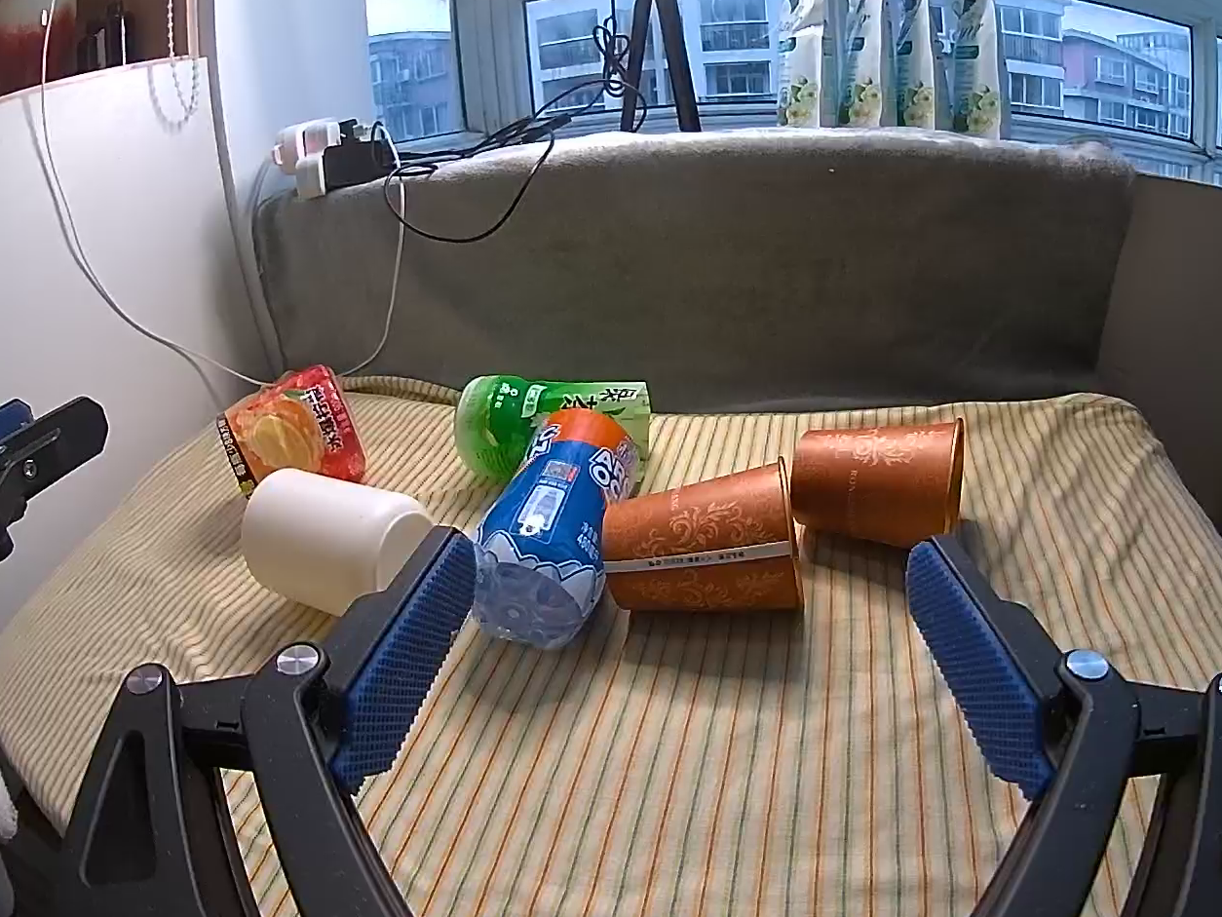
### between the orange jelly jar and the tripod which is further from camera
tripod

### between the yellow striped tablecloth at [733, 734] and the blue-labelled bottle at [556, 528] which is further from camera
blue-labelled bottle

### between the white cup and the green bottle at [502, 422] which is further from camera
green bottle

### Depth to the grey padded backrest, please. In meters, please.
0.457

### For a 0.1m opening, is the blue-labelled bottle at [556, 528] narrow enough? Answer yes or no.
yes

